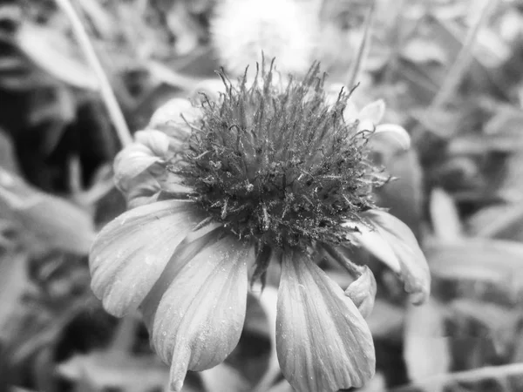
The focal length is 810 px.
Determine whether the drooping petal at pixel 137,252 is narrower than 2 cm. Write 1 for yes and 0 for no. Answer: 1
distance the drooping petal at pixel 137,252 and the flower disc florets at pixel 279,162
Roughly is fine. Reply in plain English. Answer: The flower disc florets at pixel 279,162 lie at a distance from the drooping petal at pixel 137,252 of about 2 cm.
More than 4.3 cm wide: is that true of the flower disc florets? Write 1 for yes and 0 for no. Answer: 0
